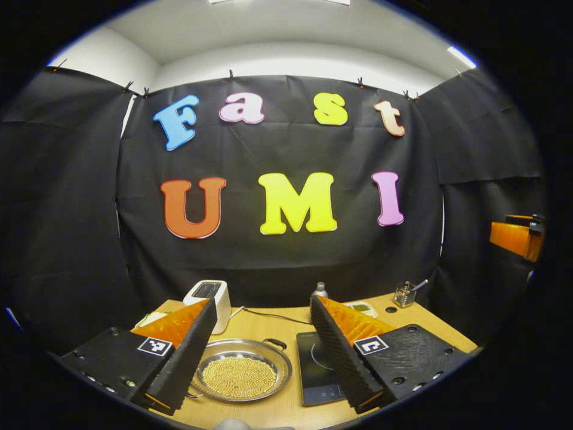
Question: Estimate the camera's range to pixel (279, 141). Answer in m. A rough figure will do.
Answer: Looks like 0.82 m.

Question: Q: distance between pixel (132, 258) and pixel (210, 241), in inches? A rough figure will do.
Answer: About 19 in apart.

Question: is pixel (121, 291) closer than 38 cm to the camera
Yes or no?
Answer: No.

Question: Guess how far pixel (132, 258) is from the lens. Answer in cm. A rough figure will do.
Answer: The camera is 73 cm from pixel (132, 258).

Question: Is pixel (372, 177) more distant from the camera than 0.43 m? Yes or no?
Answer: Yes.

